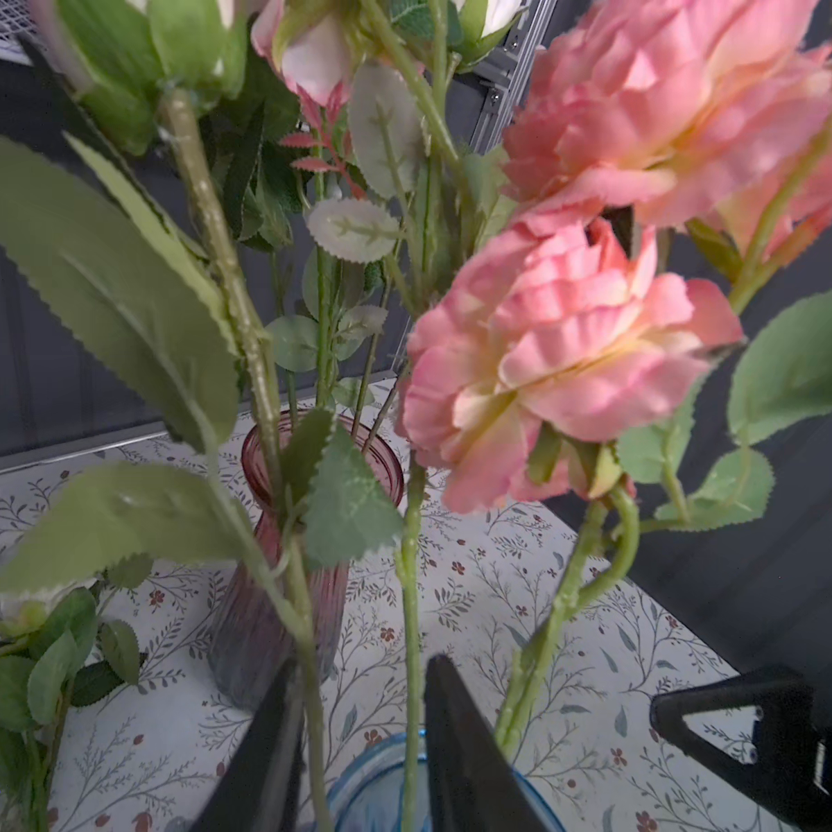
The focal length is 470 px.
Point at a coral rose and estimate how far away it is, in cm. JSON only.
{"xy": [564, 339], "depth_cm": 9.4}
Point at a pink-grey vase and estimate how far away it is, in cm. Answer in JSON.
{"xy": [249, 639], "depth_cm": 32.4}
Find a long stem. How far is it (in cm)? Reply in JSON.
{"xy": [753, 279], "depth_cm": 10.6}
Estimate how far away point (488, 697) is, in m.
0.430
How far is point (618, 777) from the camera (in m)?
0.407
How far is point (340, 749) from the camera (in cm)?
36.4
